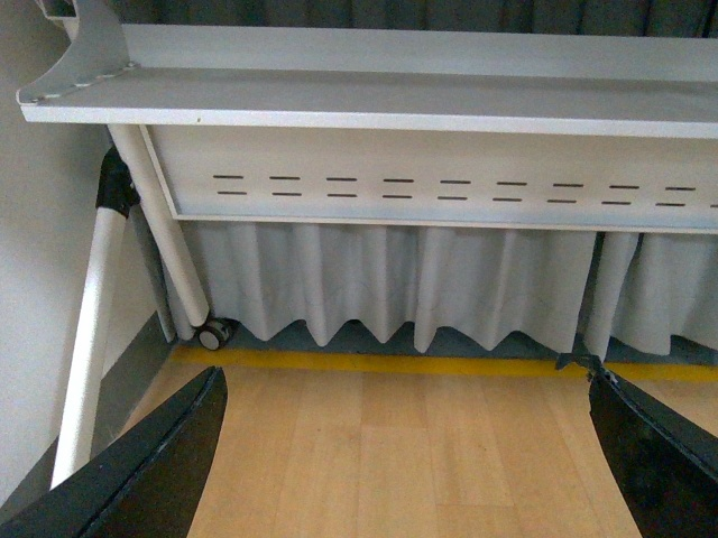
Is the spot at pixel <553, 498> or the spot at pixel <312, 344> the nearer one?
Looks like the spot at pixel <553, 498>.
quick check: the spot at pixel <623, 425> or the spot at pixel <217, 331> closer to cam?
The spot at pixel <623, 425> is the nearer one.
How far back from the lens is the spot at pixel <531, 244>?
It's 834 mm away.
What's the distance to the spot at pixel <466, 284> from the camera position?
It's 893 mm away.
